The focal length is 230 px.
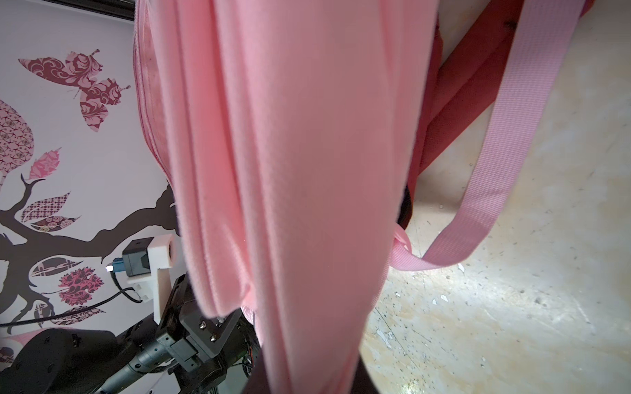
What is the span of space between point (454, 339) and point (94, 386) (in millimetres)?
371

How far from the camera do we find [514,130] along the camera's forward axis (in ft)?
0.536

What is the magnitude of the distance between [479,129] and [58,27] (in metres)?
0.839

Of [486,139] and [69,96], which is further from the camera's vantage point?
[69,96]

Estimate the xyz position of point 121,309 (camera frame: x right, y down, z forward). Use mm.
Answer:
(-527, 284, 612)

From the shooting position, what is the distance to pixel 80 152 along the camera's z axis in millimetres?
530

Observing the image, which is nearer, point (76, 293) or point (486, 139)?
point (486, 139)

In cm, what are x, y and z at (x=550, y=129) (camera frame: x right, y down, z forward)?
(15.3, -4.2, 15.6)

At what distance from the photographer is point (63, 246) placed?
20.52 inches

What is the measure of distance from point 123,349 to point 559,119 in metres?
0.452

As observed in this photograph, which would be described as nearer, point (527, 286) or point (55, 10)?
point (527, 286)

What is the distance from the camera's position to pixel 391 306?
26.9cm

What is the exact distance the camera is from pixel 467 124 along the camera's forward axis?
0.181 meters

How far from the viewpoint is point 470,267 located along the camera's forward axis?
20.7 cm

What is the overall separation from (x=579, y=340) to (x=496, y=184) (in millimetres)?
112

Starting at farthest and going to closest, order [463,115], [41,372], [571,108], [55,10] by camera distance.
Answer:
[55,10], [41,372], [463,115], [571,108]

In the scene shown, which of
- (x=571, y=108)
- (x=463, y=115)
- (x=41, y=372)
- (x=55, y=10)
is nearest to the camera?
(x=571, y=108)

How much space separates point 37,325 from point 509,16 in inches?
36.19

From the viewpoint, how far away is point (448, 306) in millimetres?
226

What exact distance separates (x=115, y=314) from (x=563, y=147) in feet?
2.918

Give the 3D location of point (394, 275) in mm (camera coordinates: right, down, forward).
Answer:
(85, 79, 258)

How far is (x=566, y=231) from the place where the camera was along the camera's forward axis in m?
0.163

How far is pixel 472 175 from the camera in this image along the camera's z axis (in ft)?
0.616
